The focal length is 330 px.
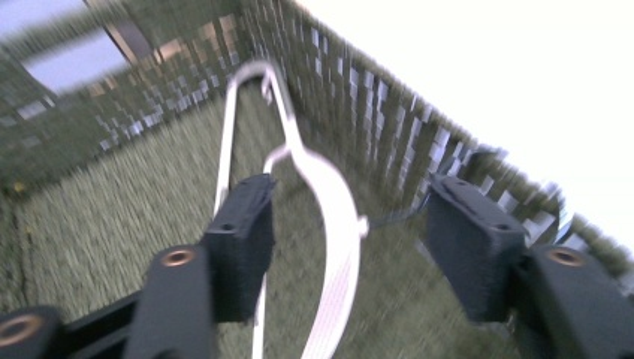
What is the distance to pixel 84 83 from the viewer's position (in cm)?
25.5

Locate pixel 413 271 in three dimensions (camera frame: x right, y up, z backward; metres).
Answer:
(0.065, -0.062, -0.219)

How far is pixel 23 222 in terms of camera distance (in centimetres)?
27.0

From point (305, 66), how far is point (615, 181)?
0.25 metres

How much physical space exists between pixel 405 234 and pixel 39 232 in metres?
0.29

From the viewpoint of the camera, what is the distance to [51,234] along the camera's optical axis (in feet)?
0.86

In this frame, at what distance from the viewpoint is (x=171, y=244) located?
0.809 feet

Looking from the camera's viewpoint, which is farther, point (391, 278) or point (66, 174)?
point (66, 174)

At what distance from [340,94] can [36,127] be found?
0.799 ft

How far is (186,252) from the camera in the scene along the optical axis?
7.0 centimetres

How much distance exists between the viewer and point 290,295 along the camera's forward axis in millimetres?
217

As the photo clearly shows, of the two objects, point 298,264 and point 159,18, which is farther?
point 159,18

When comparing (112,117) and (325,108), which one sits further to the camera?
(112,117)

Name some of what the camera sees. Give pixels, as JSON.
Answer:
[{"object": "white hanger", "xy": [329, 202]}]

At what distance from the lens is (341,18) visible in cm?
39.1

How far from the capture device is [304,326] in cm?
20.6

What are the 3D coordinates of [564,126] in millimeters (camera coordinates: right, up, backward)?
(209, 45, -272)

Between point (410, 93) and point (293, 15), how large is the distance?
0.10m
